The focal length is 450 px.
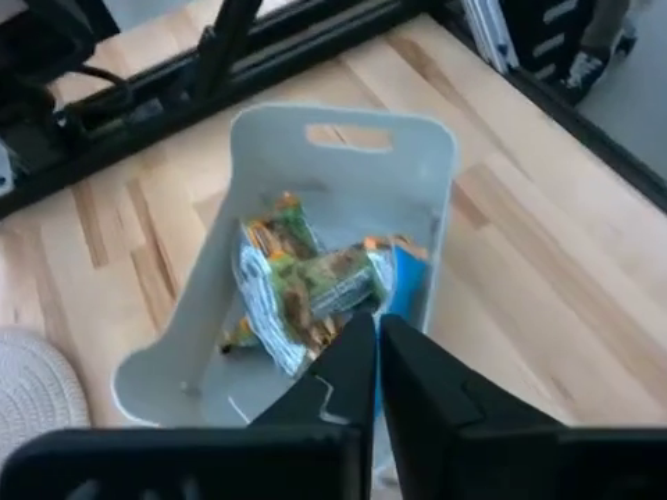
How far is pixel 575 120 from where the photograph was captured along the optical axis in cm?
34.1

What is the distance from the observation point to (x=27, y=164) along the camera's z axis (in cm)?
35.7

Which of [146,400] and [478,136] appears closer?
[146,400]

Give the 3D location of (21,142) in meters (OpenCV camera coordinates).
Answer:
(-0.237, -0.082, 0.340)

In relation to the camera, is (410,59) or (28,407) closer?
(28,407)

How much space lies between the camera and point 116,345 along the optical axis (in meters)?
0.304

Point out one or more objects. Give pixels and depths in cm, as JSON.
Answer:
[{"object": "green bars", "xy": [295, 295], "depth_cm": 25.6}]

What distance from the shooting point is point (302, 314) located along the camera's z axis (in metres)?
0.249

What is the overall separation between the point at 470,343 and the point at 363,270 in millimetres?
80

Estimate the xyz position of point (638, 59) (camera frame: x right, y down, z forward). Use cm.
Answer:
(100.7, -63.1, 147.3)

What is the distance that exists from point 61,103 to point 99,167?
0.098 metres

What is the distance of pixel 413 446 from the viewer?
0.074m

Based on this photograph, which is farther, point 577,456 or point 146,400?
point 146,400

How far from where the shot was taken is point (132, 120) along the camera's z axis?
378 mm

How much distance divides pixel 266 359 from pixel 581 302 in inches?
7.74

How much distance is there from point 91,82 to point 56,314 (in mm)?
242

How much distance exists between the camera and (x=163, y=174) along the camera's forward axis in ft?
1.230

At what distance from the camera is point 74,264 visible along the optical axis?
0.342 metres
